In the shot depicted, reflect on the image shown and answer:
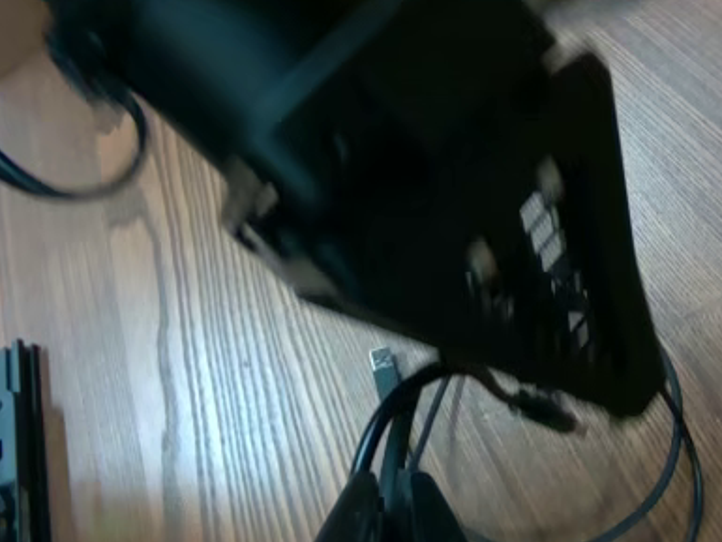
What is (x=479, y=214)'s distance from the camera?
0.361ft

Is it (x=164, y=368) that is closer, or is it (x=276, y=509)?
(x=276, y=509)

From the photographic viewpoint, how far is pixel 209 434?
0.393 meters

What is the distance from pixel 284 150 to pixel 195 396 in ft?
1.142

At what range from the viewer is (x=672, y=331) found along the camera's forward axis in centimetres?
29.5

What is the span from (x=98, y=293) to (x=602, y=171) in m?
0.460

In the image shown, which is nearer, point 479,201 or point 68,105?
point 479,201

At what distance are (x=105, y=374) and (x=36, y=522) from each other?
0.105m

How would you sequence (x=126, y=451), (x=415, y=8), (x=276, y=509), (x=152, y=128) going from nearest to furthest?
(x=415, y=8), (x=276, y=509), (x=126, y=451), (x=152, y=128)

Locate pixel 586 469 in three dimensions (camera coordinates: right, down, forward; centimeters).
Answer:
(10.9, 9.6, 28.7)

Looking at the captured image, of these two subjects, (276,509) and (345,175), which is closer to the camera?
(345,175)

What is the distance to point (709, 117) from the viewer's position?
332mm

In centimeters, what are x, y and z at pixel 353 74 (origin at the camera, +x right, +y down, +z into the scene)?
(-0.1, -3.0, 9.5)

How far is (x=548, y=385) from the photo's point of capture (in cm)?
12.5

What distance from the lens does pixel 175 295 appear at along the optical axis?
0.458 m

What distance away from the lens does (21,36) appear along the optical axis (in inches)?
27.74

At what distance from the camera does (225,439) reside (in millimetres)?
387

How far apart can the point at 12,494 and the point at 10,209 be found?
0.304 m

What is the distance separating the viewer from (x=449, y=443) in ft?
1.055

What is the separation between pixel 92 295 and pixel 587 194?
0.462 meters

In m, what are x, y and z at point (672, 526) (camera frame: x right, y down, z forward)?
(0.139, 0.114, 0.261)

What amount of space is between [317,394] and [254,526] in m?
0.083

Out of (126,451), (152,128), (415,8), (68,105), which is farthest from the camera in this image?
(68,105)
